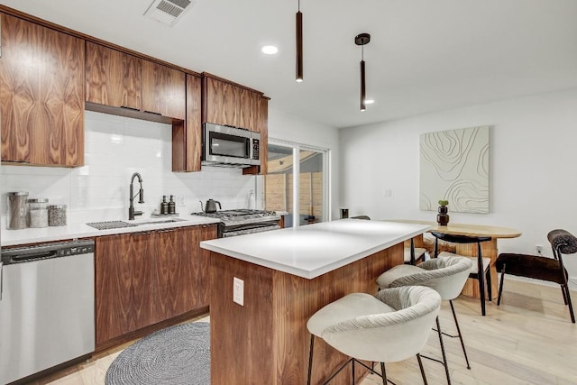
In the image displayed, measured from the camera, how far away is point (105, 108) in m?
2.59

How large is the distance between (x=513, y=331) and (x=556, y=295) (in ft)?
4.55

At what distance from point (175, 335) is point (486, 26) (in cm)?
344

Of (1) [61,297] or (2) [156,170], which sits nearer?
(1) [61,297]

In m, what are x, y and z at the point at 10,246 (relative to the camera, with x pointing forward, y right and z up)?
(1.79, -1.69, -0.33)

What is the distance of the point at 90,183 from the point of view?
8.79ft

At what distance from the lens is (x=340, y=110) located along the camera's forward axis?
4.41m

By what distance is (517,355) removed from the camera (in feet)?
7.19

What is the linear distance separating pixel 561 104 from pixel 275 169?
376cm

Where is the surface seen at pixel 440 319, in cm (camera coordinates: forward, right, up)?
(276, 143, -119)

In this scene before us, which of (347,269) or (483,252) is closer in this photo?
(347,269)

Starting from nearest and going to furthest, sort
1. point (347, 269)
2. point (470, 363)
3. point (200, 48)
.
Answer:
point (347, 269), point (470, 363), point (200, 48)

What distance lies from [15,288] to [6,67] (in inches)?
57.3

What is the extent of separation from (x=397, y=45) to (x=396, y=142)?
270 centimetres

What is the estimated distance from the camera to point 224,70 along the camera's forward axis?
301 cm

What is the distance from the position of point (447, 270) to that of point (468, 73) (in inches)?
93.5

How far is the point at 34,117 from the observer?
210 cm

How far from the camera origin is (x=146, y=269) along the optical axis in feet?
7.90

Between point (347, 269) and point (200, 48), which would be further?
point (200, 48)

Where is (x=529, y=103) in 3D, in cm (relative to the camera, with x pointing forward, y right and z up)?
(378, 309, 114)

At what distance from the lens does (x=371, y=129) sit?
5.27 metres

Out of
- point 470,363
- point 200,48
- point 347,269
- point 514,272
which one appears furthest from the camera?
point 514,272

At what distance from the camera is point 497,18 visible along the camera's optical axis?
81.2 inches
